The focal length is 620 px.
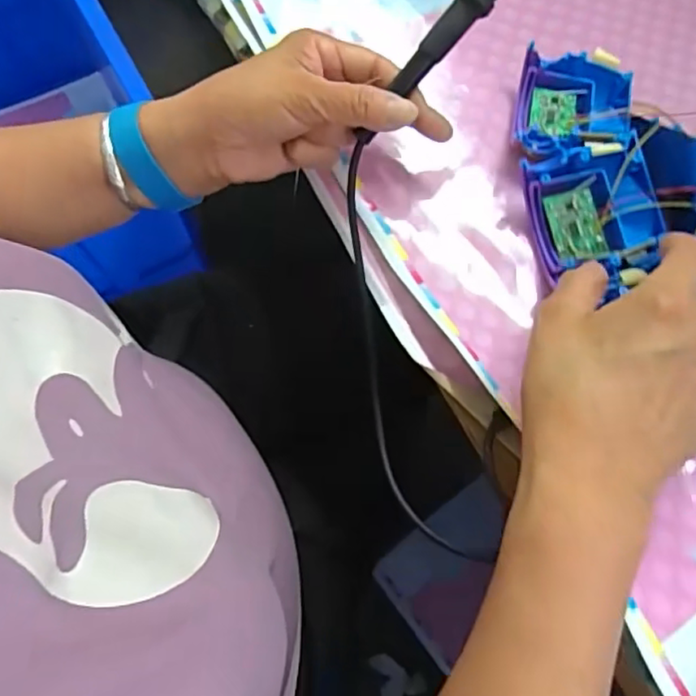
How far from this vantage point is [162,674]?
0.721 ft

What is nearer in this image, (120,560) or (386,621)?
(120,560)

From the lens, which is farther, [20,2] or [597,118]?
[20,2]

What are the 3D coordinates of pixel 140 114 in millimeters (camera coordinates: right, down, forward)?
(-118, -135, 346)

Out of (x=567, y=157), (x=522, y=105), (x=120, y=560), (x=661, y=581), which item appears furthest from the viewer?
(x=522, y=105)

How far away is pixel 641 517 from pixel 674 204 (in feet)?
0.638

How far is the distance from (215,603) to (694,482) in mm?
250

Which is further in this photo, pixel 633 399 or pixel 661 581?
pixel 661 581

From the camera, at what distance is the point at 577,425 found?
257 millimetres

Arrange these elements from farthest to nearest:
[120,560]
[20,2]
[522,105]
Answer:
[20,2]
[522,105]
[120,560]

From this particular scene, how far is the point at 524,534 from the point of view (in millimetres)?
262

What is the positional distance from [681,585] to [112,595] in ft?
0.864

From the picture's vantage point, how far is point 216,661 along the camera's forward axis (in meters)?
0.244

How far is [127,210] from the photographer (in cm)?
38.1

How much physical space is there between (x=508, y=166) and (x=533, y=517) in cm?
23.9

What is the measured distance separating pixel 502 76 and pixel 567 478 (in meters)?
0.302

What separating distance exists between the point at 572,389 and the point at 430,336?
0.120 meters

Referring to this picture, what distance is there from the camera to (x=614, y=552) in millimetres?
252

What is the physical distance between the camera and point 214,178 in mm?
364

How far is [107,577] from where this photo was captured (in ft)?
0.746

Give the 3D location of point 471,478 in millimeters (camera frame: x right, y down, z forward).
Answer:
(151, 152, 765)

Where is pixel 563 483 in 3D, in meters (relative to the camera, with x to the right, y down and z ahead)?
(0.088, 0.053, 0.255)

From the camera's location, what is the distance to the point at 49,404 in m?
0.268
